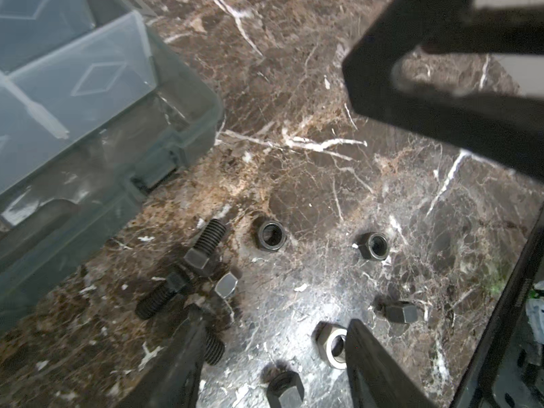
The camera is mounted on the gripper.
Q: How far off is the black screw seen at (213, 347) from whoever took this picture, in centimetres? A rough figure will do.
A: Looks like 14 centimetres.
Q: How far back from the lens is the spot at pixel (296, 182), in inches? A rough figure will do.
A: I'd estimate 8 inches.
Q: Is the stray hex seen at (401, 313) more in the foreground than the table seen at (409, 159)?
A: Yes.
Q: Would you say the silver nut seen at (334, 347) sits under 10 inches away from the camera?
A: Yes.
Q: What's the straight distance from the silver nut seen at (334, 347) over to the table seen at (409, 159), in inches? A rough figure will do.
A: It comes to 7 inches.
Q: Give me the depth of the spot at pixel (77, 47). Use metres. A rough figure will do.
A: Its depth is about 0.11 metres.
